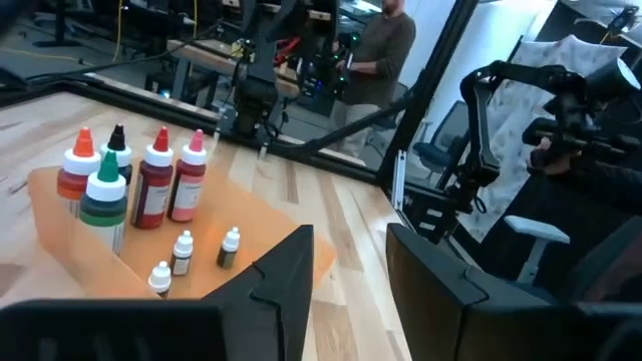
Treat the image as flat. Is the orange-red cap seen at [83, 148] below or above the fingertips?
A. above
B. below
A. above
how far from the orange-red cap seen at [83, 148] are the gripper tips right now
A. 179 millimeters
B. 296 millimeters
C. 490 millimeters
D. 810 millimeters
B. 296 millimeters
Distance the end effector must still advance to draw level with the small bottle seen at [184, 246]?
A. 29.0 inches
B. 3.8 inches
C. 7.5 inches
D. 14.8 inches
C. 7.5 inches
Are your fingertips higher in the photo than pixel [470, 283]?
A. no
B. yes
B. yes
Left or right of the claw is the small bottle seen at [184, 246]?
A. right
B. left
B. left
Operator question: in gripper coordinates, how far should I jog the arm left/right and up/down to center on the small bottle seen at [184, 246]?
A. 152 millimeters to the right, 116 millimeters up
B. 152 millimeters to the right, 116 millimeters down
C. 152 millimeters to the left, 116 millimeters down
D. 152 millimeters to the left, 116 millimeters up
C. 152 millimeters to the left, 116 millimeters down
